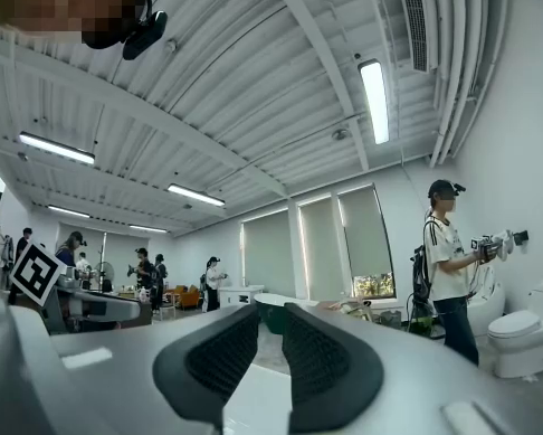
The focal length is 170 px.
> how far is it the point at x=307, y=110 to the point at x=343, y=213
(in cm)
209.4 centimeters.
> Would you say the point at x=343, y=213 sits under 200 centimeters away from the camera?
No.
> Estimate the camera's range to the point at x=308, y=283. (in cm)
325.3 centimeters.
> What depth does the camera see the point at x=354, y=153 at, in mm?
2693 millimeters.
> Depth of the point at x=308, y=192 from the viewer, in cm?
367.1 centimeters.
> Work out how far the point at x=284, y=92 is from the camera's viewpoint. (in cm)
159.1 centimeters.
